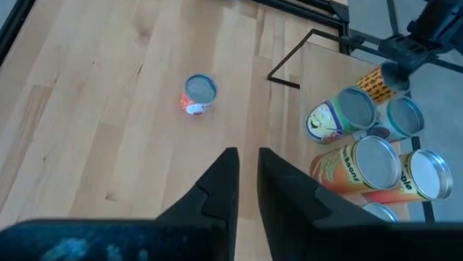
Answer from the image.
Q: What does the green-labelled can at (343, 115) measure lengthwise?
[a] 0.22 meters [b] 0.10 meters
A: b
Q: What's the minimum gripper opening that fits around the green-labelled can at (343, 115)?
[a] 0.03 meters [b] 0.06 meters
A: b
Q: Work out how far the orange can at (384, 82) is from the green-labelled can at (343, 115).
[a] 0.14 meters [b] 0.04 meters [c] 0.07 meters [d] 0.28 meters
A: a
